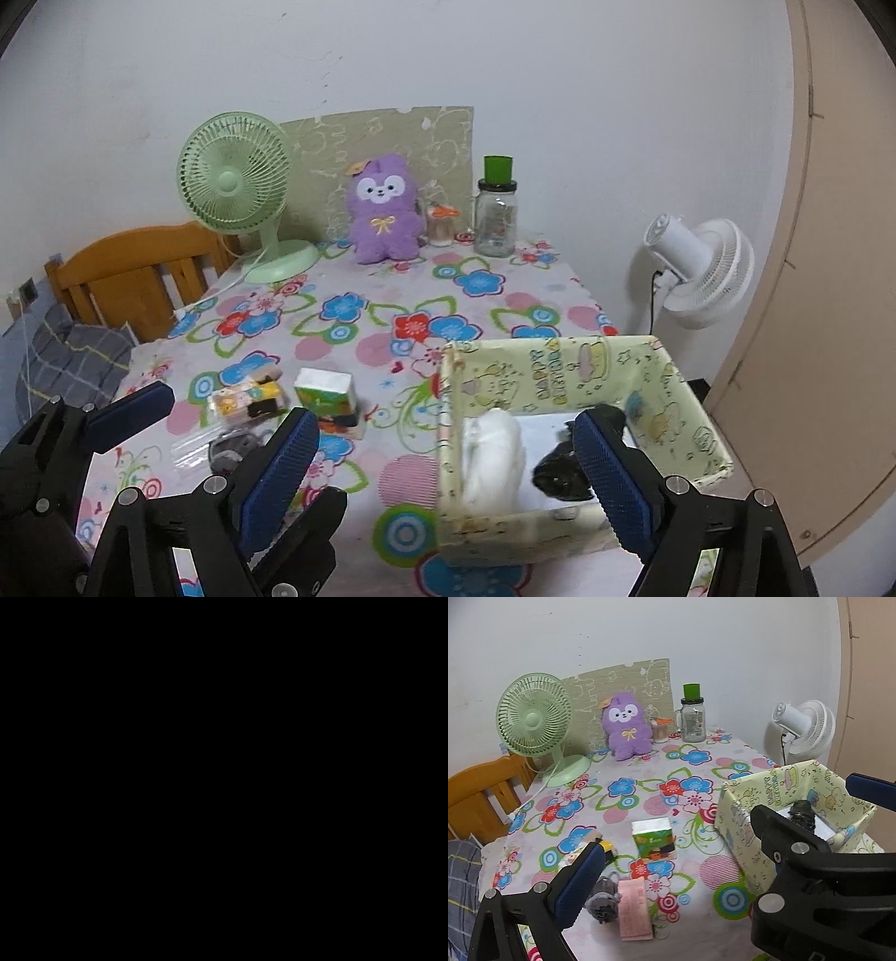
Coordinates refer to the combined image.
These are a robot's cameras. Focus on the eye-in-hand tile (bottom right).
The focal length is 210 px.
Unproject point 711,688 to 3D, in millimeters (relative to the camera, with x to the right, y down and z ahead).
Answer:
(149, -356, 741)

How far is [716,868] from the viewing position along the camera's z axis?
275 mm

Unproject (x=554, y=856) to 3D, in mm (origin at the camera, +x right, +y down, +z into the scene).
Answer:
(-223, 141, 321)

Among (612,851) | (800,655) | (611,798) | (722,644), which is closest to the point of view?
(612,851)

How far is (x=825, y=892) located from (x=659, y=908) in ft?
0.79

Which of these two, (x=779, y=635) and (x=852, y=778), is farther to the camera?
(x=779, y=635)

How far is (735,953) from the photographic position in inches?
6.43

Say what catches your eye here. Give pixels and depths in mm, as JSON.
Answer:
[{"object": "gray sock", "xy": [603, 900], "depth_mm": 213}]

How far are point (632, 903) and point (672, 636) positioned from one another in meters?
0.77

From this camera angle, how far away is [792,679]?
80.7 cm

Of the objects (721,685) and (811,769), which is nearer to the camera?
(811,769)

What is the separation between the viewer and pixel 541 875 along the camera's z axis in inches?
11.18

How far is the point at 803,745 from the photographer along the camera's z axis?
2.385 feet

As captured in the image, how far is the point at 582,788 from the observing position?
0.52 m

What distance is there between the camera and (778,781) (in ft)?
0.99

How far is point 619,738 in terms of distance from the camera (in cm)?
60.0

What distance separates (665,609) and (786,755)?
0.78 m
